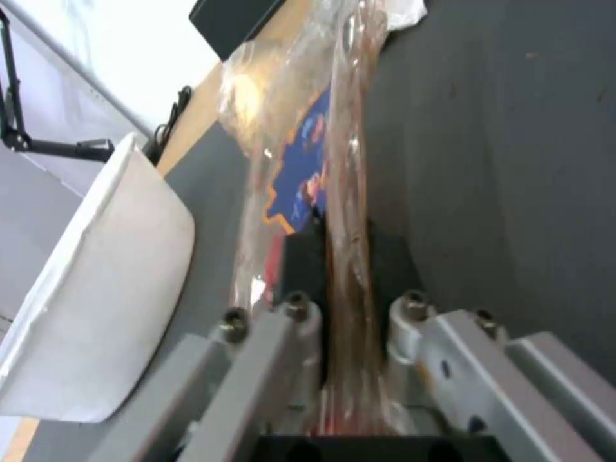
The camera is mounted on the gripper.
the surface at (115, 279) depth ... 24.2cm
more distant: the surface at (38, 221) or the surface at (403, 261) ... the surface at (38, 221)
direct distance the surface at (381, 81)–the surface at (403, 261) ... 12.6cm
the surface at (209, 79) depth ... 73.3cm
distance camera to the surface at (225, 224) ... 29.0cm
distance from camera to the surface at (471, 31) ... 17.1cm
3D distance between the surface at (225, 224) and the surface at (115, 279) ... 9.3cm
